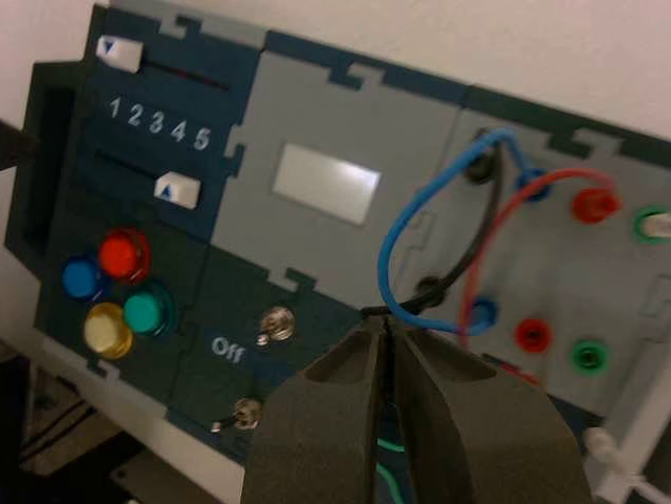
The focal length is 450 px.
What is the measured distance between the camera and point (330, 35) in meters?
0.30

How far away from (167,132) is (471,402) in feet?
0.71

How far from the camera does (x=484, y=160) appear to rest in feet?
0.59

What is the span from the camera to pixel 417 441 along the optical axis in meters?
0.11

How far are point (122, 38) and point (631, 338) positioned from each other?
0.28 m

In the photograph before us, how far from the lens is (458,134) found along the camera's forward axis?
0.611 ft

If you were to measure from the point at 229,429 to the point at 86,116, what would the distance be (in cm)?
19.2

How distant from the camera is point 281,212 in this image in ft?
0.72

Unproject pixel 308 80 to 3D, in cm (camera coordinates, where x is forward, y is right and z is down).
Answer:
(20.9, -1.2, -8.0)

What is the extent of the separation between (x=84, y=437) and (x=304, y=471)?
578 millimetres

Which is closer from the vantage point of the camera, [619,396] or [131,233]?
[619,396]

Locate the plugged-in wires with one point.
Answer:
(404, 225)

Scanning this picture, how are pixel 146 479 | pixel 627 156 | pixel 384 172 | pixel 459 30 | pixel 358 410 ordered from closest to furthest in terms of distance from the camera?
pixel 358 410 → pixel 627 156 → pixel 384 172 → pixel 459 30 → pixel 146 479

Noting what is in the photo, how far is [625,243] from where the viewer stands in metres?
0.17

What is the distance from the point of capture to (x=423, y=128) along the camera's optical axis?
0.629 feet

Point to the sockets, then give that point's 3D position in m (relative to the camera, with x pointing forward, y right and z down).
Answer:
(534, 334), at (0.182, 0.083, 0.034)

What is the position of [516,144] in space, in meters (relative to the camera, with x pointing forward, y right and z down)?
(0.177, 0.074, -0.044)

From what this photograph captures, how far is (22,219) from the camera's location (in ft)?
0.92

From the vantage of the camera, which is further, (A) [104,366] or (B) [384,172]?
(A) [104,366]
